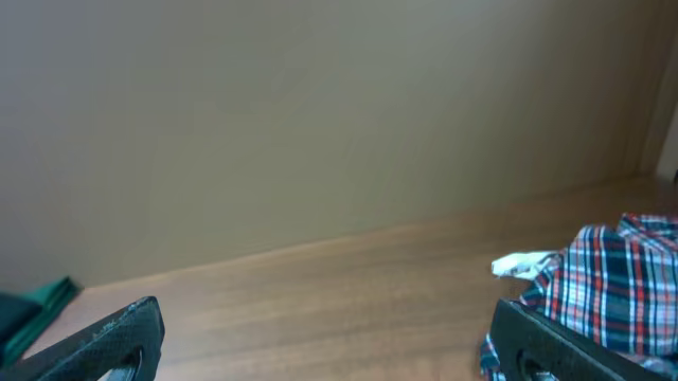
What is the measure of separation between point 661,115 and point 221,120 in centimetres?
69.8

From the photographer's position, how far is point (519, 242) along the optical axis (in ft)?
1.71

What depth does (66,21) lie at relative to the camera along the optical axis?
45.9 cm

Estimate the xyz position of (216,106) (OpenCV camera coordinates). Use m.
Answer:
(-0.180, -0.126, 0.518)

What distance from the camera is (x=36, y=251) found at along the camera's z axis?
63.8cm

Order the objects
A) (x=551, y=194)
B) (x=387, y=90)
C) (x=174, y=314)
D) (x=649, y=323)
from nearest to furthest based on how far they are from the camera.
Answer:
1. (x=649, y=323)
2. (x=387, y=90)
3. (x=174, y=314)
4. (x=551, y=194)

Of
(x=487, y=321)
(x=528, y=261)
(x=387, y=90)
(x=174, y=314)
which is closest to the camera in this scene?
(x=487, y=321)

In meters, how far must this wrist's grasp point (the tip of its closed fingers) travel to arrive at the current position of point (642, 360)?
0.37

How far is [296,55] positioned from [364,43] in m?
0.10

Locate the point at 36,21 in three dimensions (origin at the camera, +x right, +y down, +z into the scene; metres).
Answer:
(-0.403, -0.226, 0.459)

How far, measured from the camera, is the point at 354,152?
560mm

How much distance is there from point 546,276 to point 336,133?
34.1 cm

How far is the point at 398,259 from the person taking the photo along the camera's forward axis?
0.55m

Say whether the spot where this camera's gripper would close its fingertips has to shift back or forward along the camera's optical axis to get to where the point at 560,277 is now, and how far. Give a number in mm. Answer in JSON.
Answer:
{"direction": "forward", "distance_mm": 283}

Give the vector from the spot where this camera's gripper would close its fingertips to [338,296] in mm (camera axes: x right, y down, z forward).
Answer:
(4, 123, 410)

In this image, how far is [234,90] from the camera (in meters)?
0.51

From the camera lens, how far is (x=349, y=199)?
1.970 ft

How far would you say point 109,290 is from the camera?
2.149 ft

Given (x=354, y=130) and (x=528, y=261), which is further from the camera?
(x=354, y=130)

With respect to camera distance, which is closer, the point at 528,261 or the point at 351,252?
the point at 528,261

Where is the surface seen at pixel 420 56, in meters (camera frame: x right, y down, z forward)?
(0.121, -0.192, 0.494)

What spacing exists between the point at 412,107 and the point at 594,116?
0.30 m

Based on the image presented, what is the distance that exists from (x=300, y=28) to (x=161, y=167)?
0.32 meters

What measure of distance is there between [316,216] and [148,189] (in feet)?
0.95

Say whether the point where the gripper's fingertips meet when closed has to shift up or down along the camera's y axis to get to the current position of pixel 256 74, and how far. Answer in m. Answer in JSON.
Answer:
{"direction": "up", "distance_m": 0.202}

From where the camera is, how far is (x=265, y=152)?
55.5cm

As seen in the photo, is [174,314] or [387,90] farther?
[174,314]
